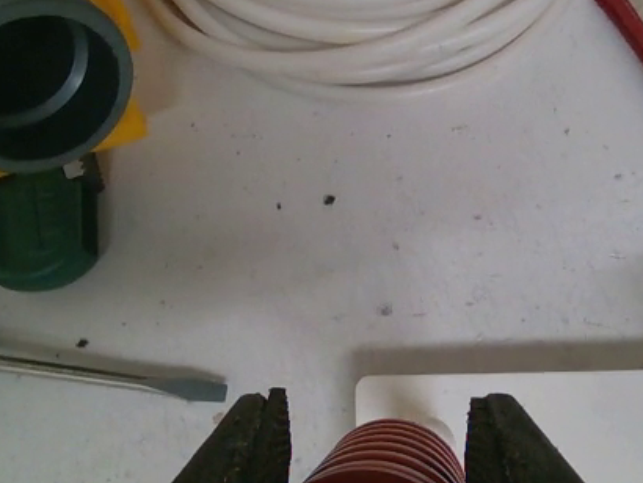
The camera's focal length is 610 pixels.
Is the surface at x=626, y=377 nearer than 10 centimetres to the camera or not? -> No.
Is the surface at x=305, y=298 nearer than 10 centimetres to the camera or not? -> No.
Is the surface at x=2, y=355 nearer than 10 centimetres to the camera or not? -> No.
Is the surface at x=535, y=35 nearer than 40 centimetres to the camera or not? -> Yes.
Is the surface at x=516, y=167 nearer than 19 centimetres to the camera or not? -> No.
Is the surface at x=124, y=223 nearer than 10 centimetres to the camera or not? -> No.
